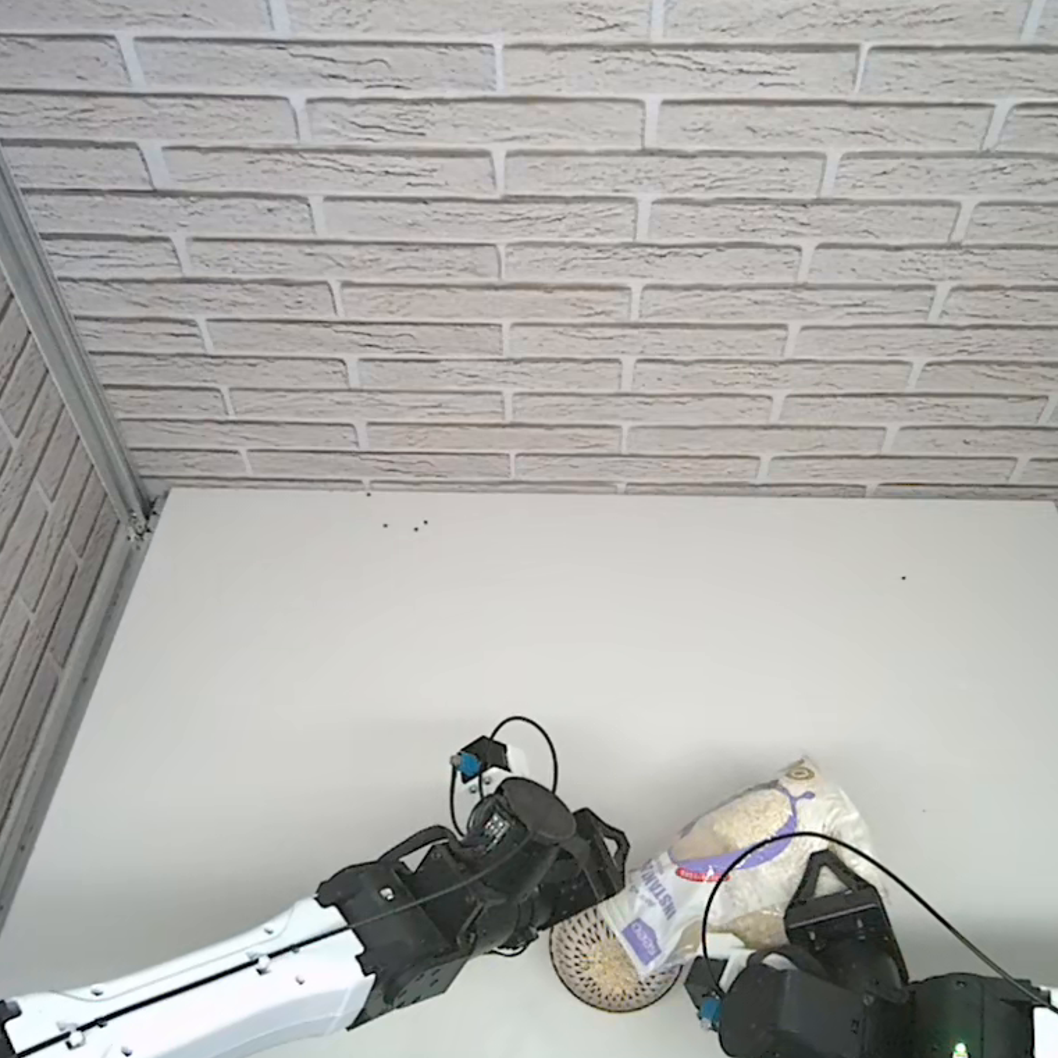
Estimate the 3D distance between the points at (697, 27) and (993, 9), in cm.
24.4
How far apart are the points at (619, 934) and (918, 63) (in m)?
0.77
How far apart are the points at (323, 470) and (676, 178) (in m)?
0.55
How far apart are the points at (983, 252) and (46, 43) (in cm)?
87.8
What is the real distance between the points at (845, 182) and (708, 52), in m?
0.18
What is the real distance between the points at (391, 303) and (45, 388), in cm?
38.0
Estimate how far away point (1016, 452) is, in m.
1.20
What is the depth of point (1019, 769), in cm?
102.7
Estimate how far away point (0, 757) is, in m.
0.98
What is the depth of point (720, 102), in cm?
88.7
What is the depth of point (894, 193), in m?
0.95
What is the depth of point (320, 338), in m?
1.08
